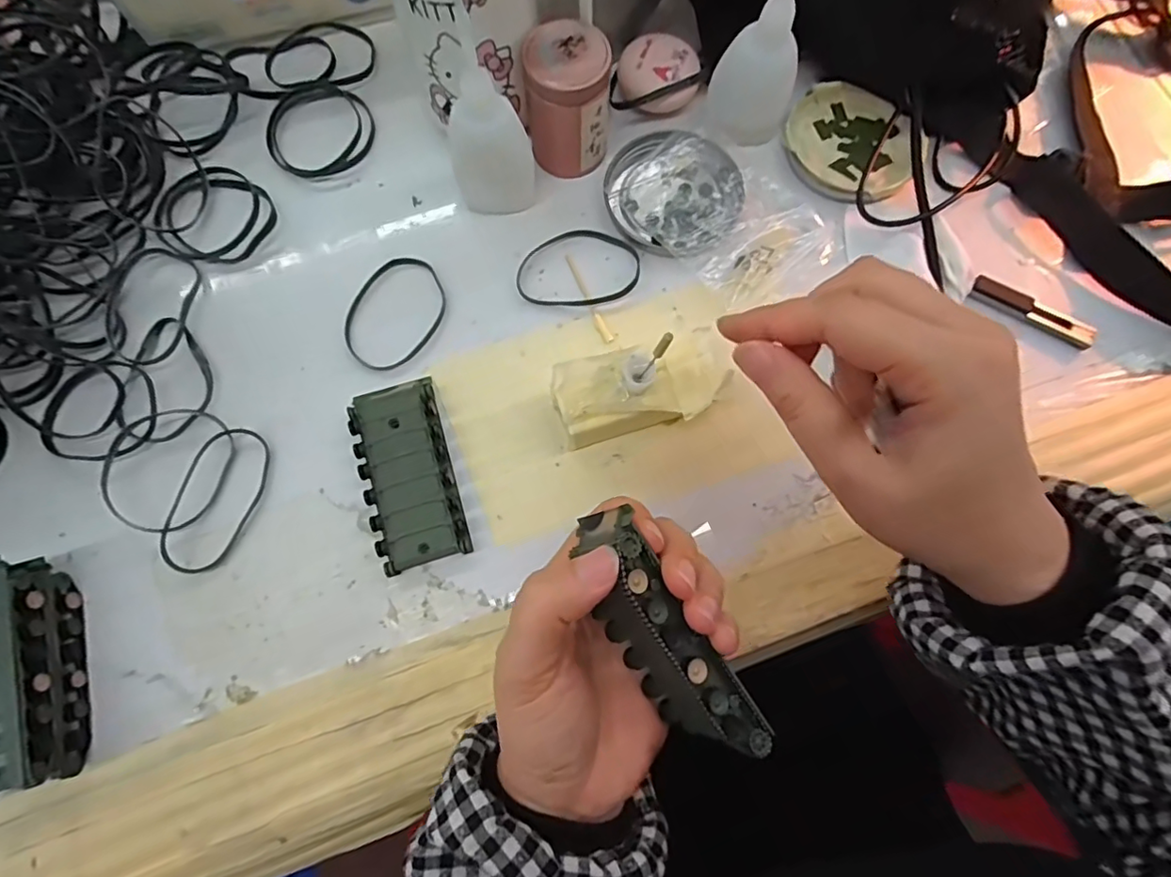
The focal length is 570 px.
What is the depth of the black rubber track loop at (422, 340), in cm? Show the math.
Edges: (431, 265), (358, 363)
Physical size ≈ 6.8 cm
Apparent size = √((431 - 358)² + (363 - 265)²) = 122 px
Depth = focal length · physical size / apparent size = 570 · 6.8 / 122 = 31.8 cm
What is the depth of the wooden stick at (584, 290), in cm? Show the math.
Edges: (564, 257), (611, 343)
Physical size ≈ 5.5 cm
Apparent size = √((611 - 564)² + (343 - 257)²) = 98 px
Depth = focal length · physical size / apparent size = 570 · 5.5 / 98 = 32.0 cm
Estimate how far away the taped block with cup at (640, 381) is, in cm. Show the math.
Edges: (555, 408), (730, 359)
Physical size ≈ 9.2 cm
Apparent size = √((730 - 555)² + (408 - 359)²) = 182 px
Depth = focal length · physical size / apparent size = 570 · 9.2 / 182 = 28.8 cm
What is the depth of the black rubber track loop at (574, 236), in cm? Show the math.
Edges: (517, 270), (641, 269)
Physical size ≈ 7.1 cm
Apparent size = √((641 - 517)² + (270 - 269)²) = 124 px
Depth = focal length · physical size / apparent size = 570 · 7.1 / 124 = 32.6 cm
